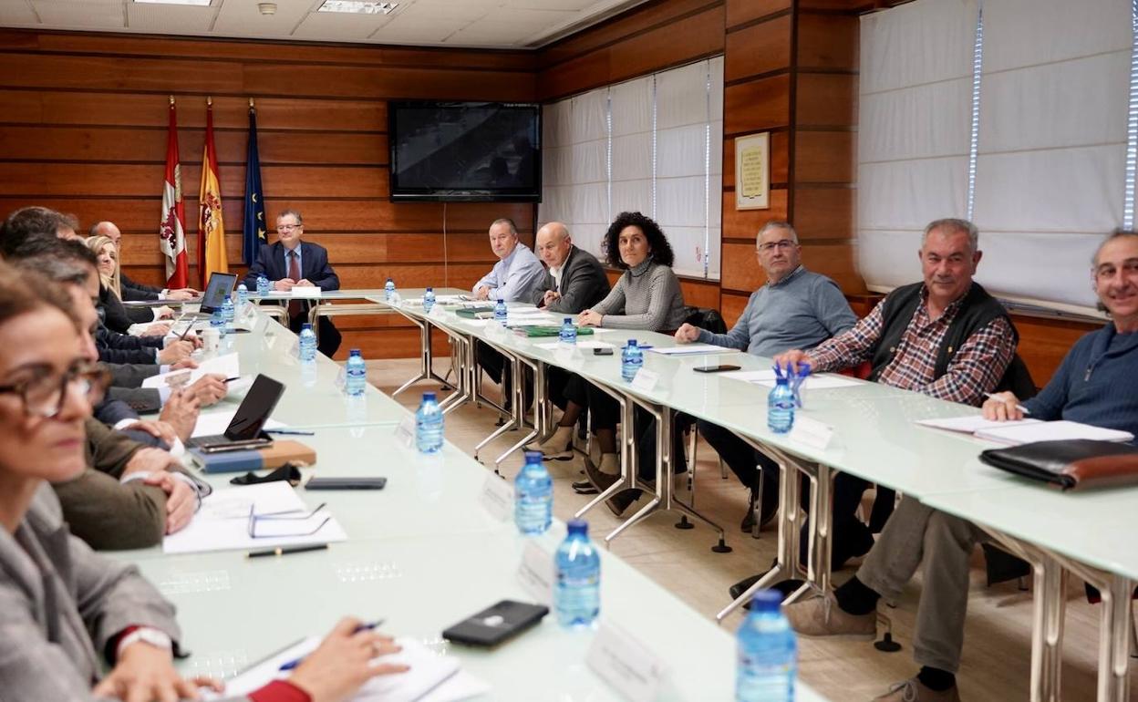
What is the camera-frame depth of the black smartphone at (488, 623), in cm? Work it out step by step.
Edge pixels: (442, 637), (549, 609)
Real size across the line of sight ≈ 16.4 cm
Size in pixels = √((549 - 442)² + (637 - 609)²) = 111 px
Focal length ≈ 1090 px
Distance = focal length × real size / size in pixels = 1090 × 16.4 / 111 = 161.0 cm
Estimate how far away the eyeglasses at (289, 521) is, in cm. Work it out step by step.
Edge pixels: (248, 522), (329, 518)
Real size across the line of sight ≈ 16.1 cm
Size in pixels = √((329 - 248)² + (522 - 518)²) = 81 px
Distance = focal length × real size / size in pixels = 1090 × 16.1 / 81 = 216.7 cm
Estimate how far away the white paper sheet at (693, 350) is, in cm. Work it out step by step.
Edge pixels: (648, 352), (725, 347)
Real size across the line of sight ≈ 34.8 cm
Size in pixels = √((725 - 648)² + (352 - 347)²) = 77 px
Distance = focal length × real size / size in pixels = 1090 × 34.8 / 77 = 492.6 cm
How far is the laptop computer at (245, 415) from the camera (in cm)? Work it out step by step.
Edge pixels: (206, 454), (282, 382)
Real size across the line of sight ≈ 28.3 cm
Size in pixels = √((282 - 206)² + (454 - 382)²) = 105 px
Distance = focal length × real size / size in pixels = 1090 × 28.3 / 105 = 293.8 cm
